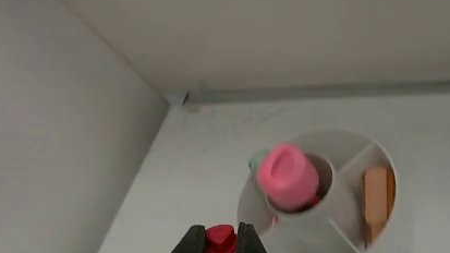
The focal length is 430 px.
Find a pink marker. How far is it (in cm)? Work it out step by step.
Location: (287, 176)
Edges: (268, 196), (310, 163)
Size in pixels = √((310 − 268)² + (196 − 163)²) = 53 px
Actual size ≈ 4.1 cm
Depth = focal length × actual size ÷ size in pixels = 430 × 4.1 ÷ 53 = 33.3 cm
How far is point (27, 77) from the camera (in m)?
0.591
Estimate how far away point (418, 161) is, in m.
0.446
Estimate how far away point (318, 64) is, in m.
0.560
